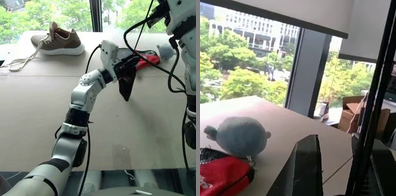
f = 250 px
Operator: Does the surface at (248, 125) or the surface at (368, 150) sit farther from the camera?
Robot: the surface at (248, 125)
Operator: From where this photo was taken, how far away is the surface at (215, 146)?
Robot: 16.8 in
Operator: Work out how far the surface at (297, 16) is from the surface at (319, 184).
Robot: 34.7 in
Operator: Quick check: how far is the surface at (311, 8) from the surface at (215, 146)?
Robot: 26.3 in
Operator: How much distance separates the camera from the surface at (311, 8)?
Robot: 36.4 in
